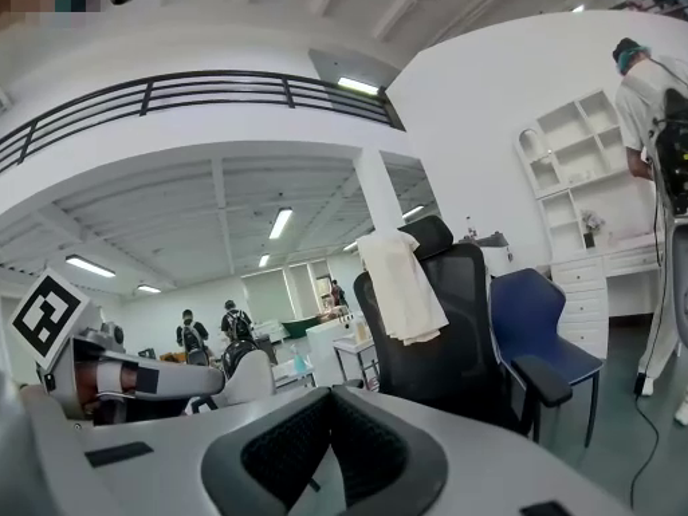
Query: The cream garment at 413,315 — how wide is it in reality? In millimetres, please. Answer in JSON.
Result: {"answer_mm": 193}
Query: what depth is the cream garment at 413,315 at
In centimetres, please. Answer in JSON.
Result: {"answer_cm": 68.1}
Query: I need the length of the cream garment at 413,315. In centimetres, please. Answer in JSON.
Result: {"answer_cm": 41.9}
